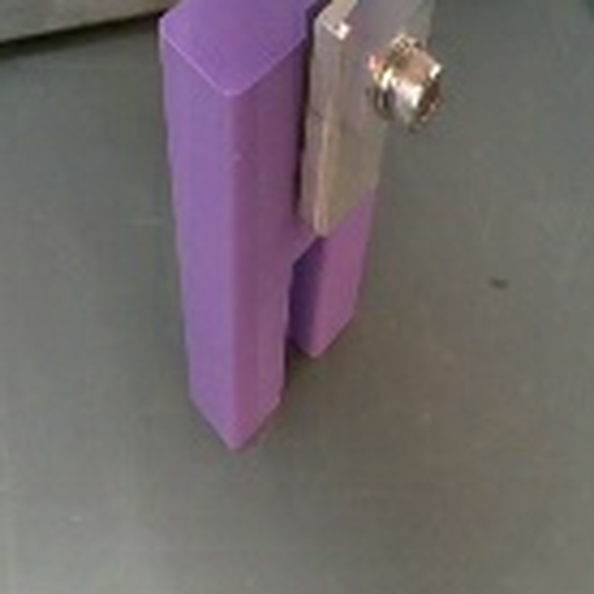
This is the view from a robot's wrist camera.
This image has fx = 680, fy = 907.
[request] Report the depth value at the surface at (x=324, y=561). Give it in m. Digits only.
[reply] 0.179
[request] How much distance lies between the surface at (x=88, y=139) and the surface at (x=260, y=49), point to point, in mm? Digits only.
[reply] 133
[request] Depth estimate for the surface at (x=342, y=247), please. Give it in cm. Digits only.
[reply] 18.6
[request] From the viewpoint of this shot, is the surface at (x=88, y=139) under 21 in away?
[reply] Yes
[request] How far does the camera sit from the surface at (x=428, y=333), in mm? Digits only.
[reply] 213
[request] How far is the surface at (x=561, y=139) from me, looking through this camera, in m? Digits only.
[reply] 0.253
